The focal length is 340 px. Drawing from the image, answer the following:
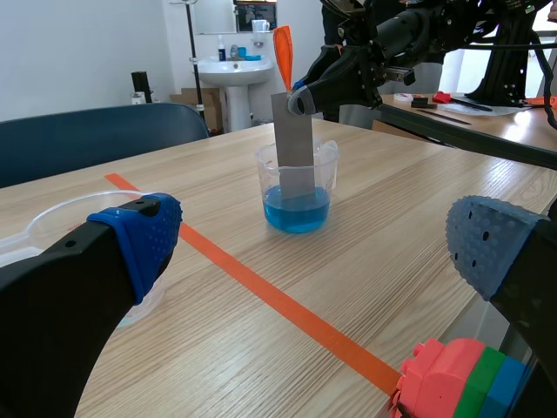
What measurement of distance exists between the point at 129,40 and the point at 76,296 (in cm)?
268.8

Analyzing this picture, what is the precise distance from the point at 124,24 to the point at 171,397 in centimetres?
260.9

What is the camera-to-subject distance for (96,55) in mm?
2144

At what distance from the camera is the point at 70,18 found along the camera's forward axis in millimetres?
1993

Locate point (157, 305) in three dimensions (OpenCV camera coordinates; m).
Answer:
(-0.107, 0.077, 0.293)

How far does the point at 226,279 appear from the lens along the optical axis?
0.32m

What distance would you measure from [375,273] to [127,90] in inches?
98.73

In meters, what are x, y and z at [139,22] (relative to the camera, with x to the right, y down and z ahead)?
(-0.960, -1.306, 2.292)

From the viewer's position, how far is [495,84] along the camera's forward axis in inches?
39.81

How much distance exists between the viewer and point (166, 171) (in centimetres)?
57.4

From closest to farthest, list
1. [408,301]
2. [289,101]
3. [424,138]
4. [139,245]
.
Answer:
1. [139,245]
2. [408,301]
3. [289,101]
4. [424,138]

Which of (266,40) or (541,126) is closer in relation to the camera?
(541,126)

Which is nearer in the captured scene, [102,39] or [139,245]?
[139,245]

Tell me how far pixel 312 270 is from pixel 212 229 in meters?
0.14

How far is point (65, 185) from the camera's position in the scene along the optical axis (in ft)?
1.73

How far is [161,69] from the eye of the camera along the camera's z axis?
253.2cm

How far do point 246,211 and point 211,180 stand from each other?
0.12 m

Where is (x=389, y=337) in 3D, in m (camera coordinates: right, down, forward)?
(0.082, 0.093, 0.260)

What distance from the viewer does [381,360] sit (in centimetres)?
24.2

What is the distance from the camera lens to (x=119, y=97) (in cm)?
232.3

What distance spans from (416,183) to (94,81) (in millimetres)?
2315

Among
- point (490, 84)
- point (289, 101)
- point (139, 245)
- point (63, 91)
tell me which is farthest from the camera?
point (63, 91)
